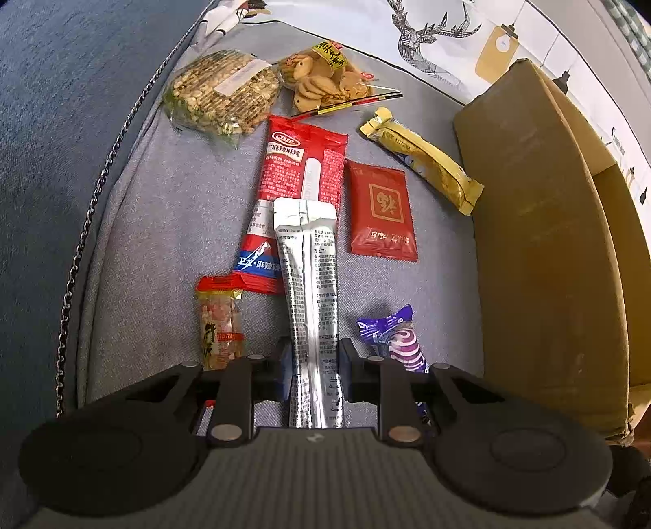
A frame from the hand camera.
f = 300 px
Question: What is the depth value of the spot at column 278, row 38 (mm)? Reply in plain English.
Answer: Around 247 mm.

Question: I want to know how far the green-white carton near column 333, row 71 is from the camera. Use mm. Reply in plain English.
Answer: I don't see the green-white carton anywhere in the frame.

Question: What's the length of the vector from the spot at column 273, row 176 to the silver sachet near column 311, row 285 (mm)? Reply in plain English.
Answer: Around 78 mm.

